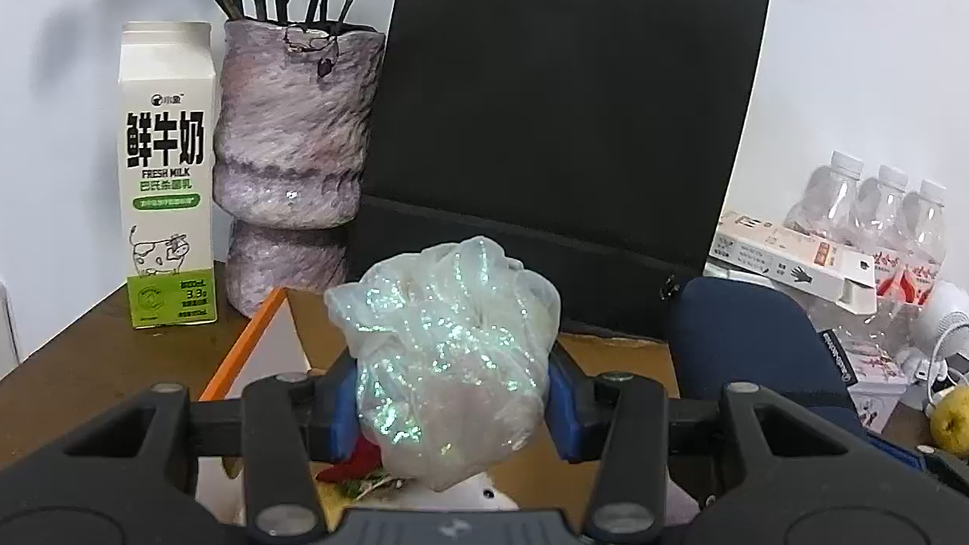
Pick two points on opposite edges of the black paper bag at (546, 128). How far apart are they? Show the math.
Actual size ~ 24.5 cm
Endpoints: (377, 93), (732, 168)
Size in pixels = sqrt((732 - 377)**2 + (168 - 93)**2) = 363 px
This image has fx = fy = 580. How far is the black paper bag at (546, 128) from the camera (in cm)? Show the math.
Depth = focal length * actual size / size in pixels = 580 * 24.5 / 363 = 39.1 cm
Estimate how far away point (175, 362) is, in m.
0.371
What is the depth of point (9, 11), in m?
0.510
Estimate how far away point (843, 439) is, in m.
0.071
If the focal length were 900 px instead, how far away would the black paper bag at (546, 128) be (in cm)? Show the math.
Depth = focal length * actual size / size in pixels = 900 * 24.5 / 363 = 60.7 cm
